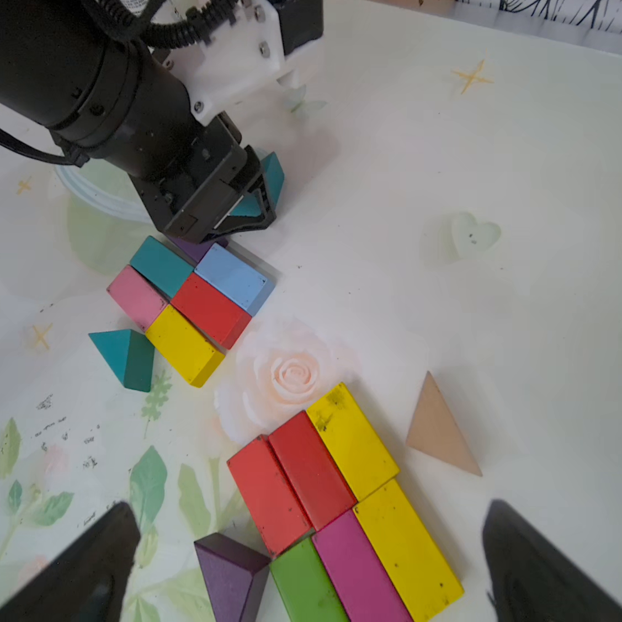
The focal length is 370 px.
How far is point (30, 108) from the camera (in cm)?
16.5
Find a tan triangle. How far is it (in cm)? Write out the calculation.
Position in the image: (434, 436)
Endpoints: (410, 447), (456, 423)
Apparent size = sqrt((456 - 410)^2 + (447 - 423)^2) = 52 px
Real size ≈ 2.8 cm
Depth = focal length * real size / apparent size = 370 * 2.8 / 52 = 19.9 cm
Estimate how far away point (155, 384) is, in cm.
28.8
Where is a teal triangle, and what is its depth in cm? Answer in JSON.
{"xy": [113, 342], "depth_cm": 27.5}
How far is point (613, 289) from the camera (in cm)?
22.7
